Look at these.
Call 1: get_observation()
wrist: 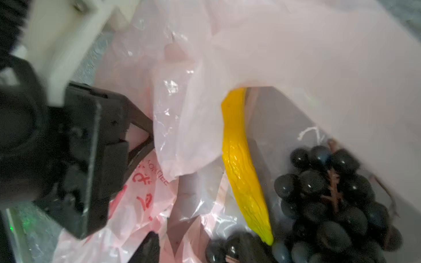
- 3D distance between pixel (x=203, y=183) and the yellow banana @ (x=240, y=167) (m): 0.049
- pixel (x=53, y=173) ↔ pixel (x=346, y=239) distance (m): 0.177
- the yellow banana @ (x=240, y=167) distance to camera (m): 0.176
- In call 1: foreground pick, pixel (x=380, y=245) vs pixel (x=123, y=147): pixel (x=123, y=147)
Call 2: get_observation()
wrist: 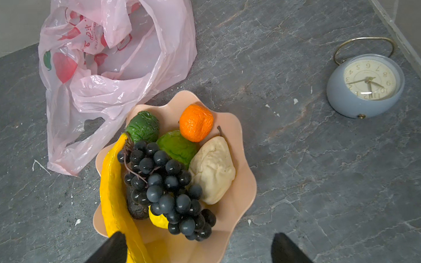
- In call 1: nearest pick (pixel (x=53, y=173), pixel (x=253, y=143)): pixel (x=53, y=173)
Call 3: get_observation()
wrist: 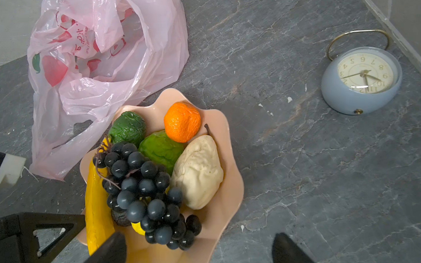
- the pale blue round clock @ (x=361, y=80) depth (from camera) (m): 0.271
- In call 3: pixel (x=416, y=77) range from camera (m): 0.305
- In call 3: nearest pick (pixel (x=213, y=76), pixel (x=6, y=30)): pixel (x=213, y=76)
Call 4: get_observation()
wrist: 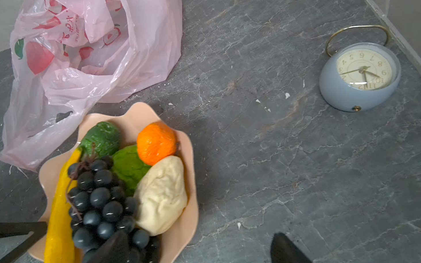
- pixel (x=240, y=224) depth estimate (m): 0.273
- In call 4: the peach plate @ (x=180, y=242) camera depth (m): 0.223
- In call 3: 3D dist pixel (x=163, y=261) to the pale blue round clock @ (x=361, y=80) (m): 0.342
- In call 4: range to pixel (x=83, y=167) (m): 0.240
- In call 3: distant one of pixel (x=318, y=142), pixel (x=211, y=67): pixel (x=211, y=67)
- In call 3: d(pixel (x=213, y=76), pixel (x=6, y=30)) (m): 0.652
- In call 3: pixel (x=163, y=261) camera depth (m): 0.242
